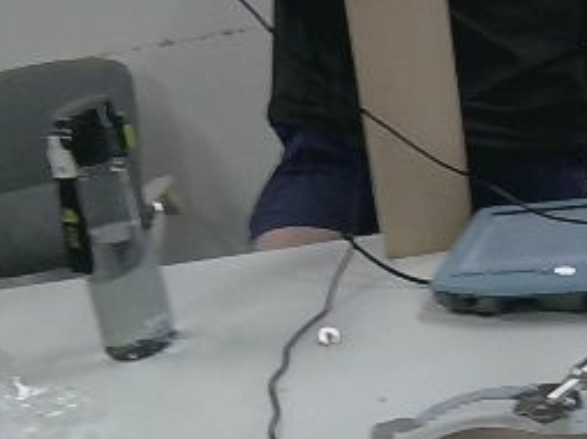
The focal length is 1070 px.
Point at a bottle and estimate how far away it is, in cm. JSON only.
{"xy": [102, 206], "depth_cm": 83.5}
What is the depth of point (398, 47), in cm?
96.9
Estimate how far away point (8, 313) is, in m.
1.045
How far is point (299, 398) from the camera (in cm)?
76.8
